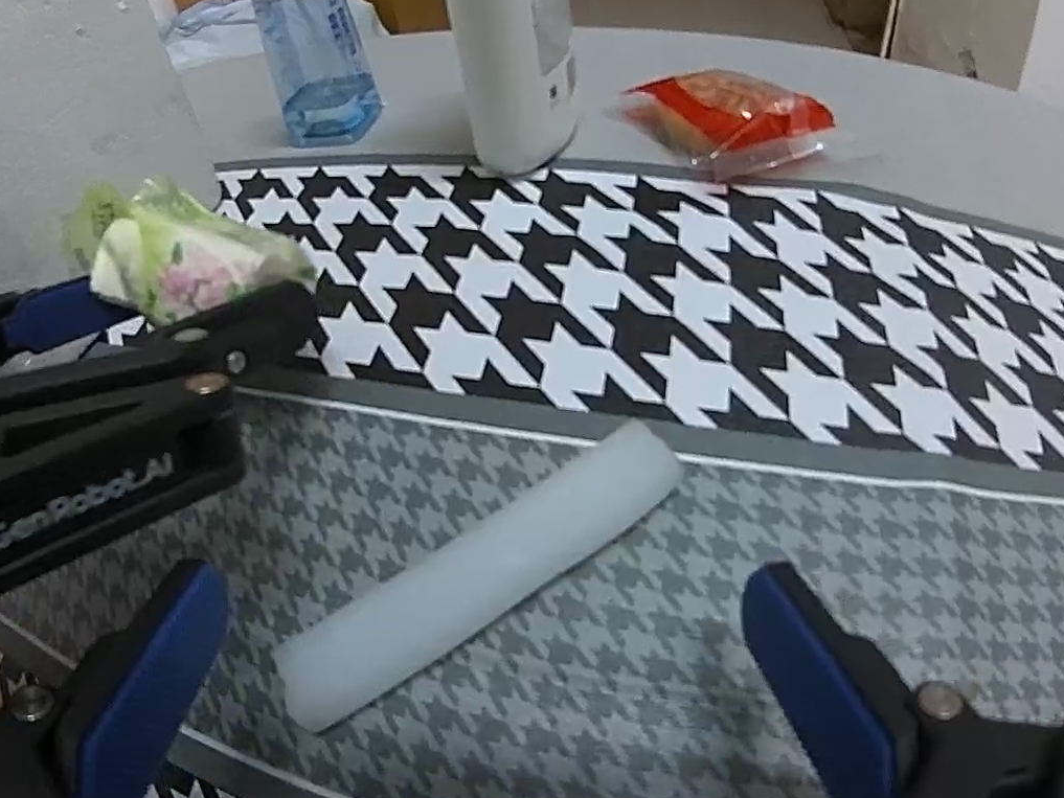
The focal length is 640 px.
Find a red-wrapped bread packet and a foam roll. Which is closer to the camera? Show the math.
Red-wrapped bread packet: at (734, 127), depth ≈ 22.3 cm
Foam roll: at (415, 618), depth ≈ 13.6 cm
Comparison: 13.6 < 22.3
Closer: foam roll
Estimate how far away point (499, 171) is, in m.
0.25
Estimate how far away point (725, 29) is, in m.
2.03
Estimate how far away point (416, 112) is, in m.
0.30
